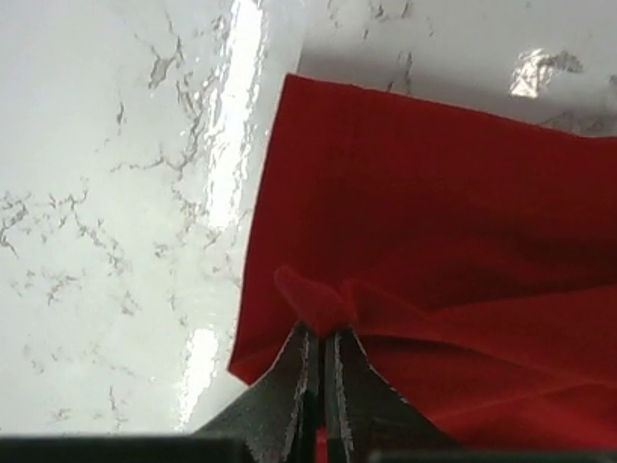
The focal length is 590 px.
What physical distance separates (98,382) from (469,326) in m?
0.17

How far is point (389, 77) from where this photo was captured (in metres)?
0.20

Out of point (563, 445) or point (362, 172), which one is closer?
point (362, 172)

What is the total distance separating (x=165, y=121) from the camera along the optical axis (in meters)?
0.21

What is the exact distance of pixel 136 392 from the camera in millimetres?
272

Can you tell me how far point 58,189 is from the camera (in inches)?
8.86

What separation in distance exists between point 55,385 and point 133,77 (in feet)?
0.50

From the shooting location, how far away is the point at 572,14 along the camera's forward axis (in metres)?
0.18

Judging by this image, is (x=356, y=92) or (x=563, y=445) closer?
(x=356, y=92)

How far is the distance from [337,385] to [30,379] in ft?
0.74

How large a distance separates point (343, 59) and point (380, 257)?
0.229ft

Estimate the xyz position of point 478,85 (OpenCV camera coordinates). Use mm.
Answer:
(56, -48, 194)

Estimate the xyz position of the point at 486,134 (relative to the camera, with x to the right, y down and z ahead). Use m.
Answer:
(0.059, -0.032, 0.194)

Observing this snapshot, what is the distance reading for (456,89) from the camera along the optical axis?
0.20m

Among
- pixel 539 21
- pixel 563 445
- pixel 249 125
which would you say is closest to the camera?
pixel 539 21

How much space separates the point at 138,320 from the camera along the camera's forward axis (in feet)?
0.83

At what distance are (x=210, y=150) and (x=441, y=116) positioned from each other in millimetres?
81

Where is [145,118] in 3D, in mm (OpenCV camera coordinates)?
(-56, -39, 209)

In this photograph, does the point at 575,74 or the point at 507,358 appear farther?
the point at 507,358

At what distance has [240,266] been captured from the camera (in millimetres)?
235

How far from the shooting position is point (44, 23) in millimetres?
197

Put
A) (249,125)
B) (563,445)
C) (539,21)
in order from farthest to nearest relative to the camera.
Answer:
(563,445)
(249,125)
(539,21)

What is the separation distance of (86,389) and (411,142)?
0.615 ft
